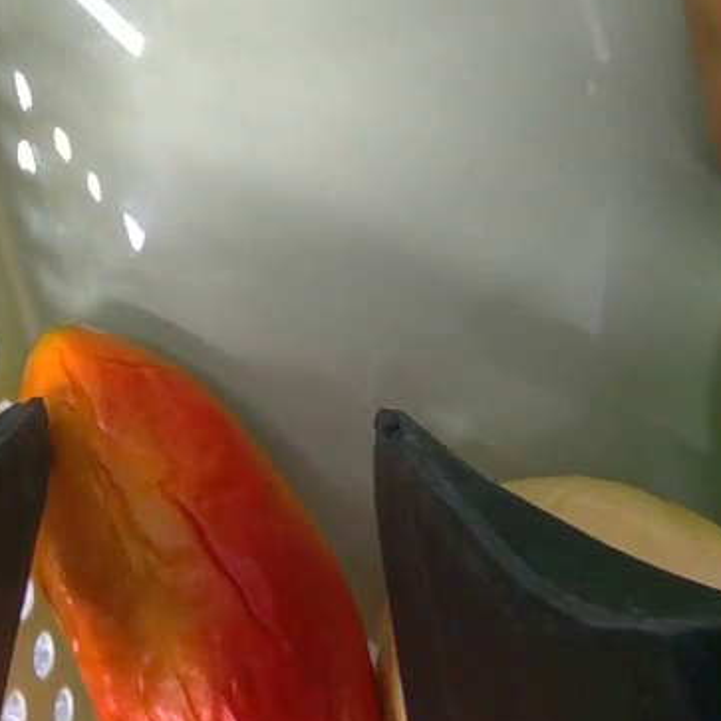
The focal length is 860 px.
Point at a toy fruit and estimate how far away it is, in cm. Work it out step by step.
Location: (191, 584)
Opposite edges: (62, 628), (310, 522)
Apparent size = sqrt((310 - 62)^2 + (628 - 522)^2) = 270 px
True size ≈ 4.7 cm
Distance = focal length * true size / apparent size = 860 * 4.7 / 270 = 15.0 cm
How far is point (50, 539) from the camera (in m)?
0.15
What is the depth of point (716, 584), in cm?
13.6
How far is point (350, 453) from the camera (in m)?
0.19
